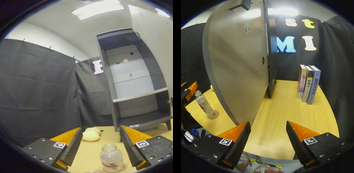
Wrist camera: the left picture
the cabinet seen at (137, 96) further than 30 in from cam
True or false?

false

Which is farther out, point (136, 78) or point (54, 92)? Tell me briefly.

It would be point (54, 92).

Give me the range from the camera to point (55, 79). Report lengths in inches. Tell me briefly.

The camera is 45.0 in from point (55, 79).

the camera and point (64, 65) less than 100 in apart? True or false?

true

Range to point (110, 49)? Report lengths in inches. Tell me briefly.

31.2 in from the camera.

Quick one: depth of point (52, 105)? Report lengths in inches. Tell me briefly.

Somewhere near 37.0 in.

how far away is point (59, 71) from the camera in this shot
Report lengths in inches. Tell me briefly.

Roughly 49.8 in.

